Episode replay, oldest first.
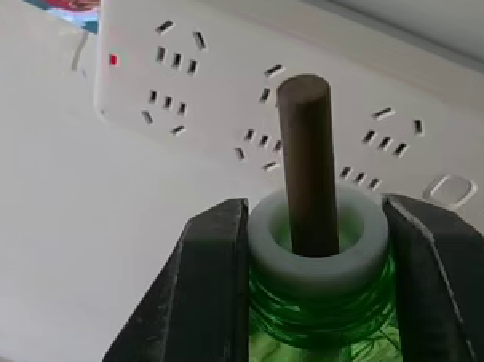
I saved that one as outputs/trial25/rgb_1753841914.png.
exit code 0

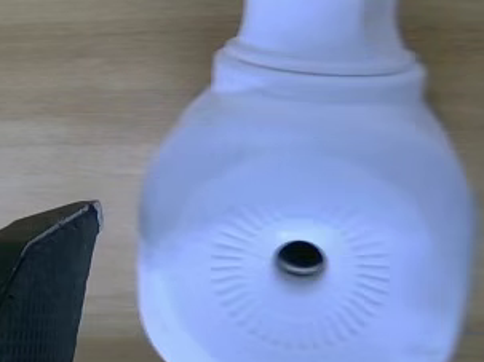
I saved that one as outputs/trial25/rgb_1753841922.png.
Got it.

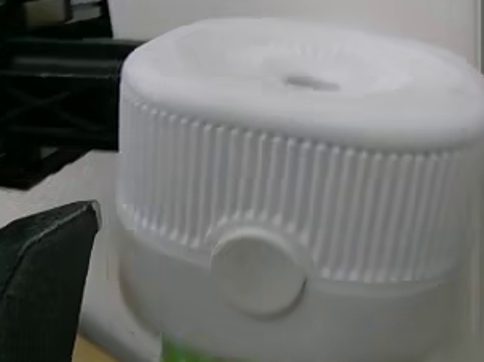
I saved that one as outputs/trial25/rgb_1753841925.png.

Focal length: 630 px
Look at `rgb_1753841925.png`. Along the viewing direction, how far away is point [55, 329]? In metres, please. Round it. 0.09
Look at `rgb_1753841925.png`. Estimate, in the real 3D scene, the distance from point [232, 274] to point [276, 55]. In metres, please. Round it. 0.04
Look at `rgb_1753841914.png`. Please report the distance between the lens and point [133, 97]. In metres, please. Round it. 0.25
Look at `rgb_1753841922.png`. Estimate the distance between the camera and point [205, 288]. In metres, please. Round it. 0.10
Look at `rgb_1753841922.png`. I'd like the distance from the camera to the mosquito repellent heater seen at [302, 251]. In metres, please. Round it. 0.10
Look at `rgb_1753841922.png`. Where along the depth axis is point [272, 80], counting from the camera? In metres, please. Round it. 0.09
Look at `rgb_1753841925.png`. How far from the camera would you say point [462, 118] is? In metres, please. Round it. 0.08
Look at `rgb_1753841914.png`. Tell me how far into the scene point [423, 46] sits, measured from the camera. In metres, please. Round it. 0.21
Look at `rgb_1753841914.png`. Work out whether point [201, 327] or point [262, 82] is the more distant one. point [262, 82]
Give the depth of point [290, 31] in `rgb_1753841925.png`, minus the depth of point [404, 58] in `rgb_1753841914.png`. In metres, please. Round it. -0.09
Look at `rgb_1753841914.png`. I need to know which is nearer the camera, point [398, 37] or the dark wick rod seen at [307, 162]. dark wick rod seen at [307, 162]
